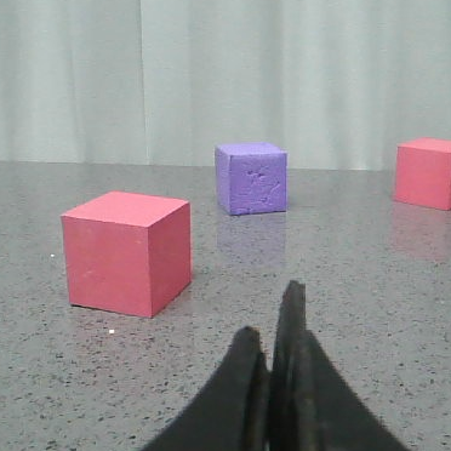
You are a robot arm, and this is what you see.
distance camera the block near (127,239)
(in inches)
approx. 14.1 in
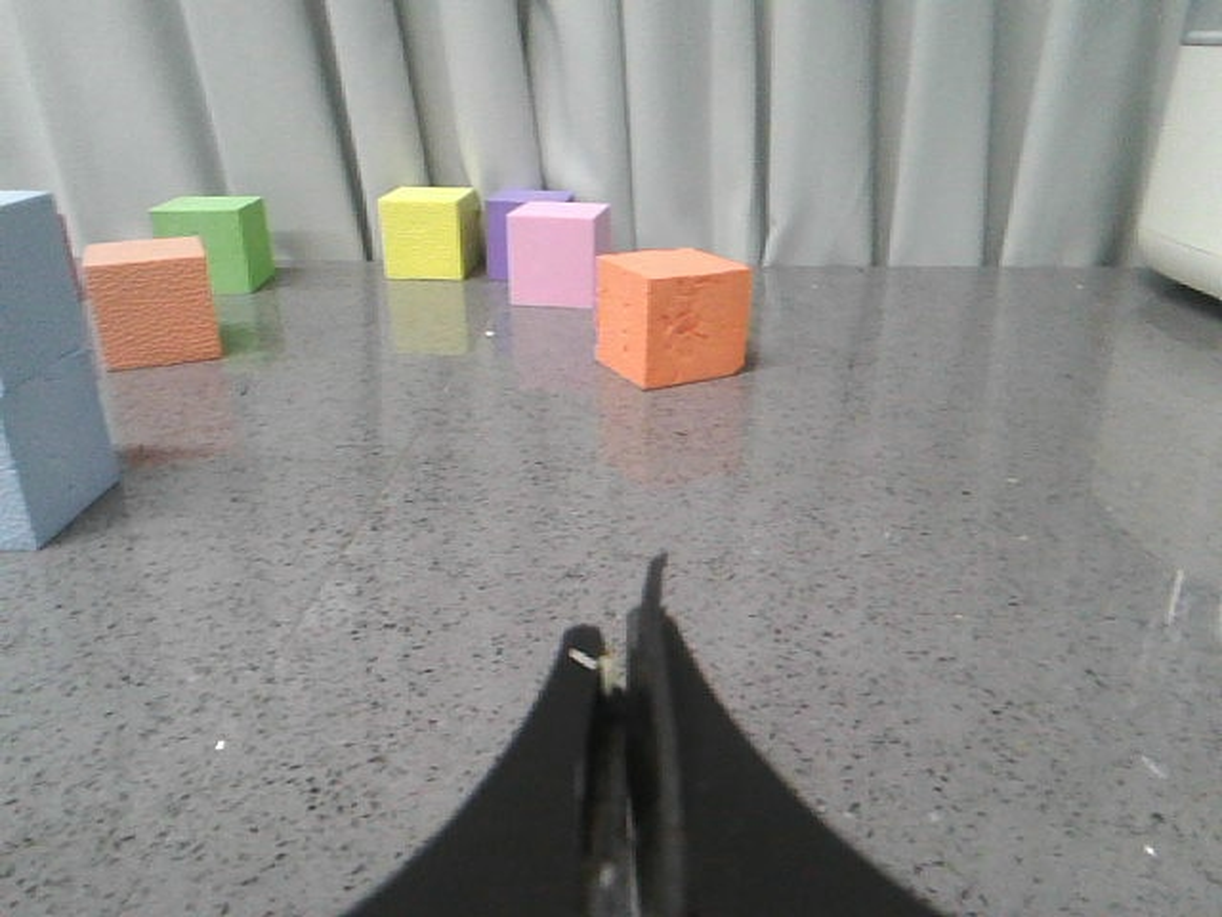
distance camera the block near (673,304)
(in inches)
approx. 18.9 in
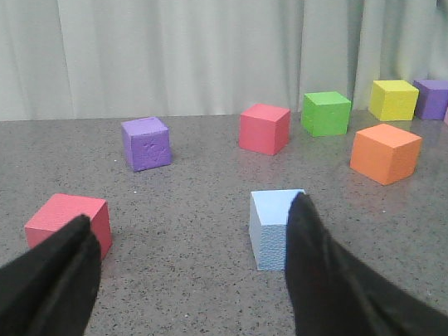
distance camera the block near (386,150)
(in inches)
approx. 21.5 in
